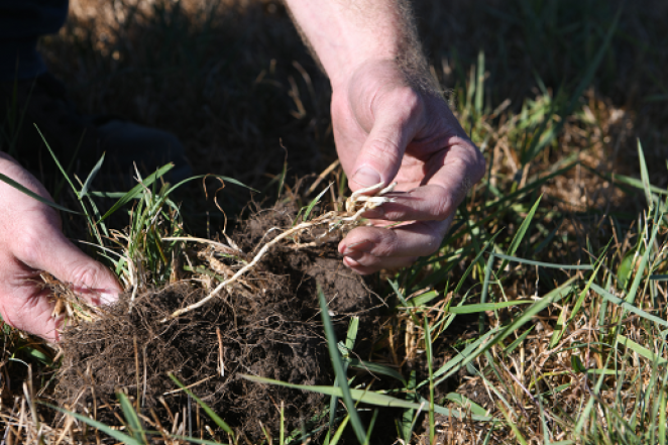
Operator: How long is the clump of soil located at (223, 337)?
Robot: 21 centimetres.
Operator: Quick question, how long is the white root located at (327, 218)?
Robot: 18 centimetres.
Operator: What's the distance to the clump of soil located at (223, 337) from the camera position?
Robot: 43 centimetres.
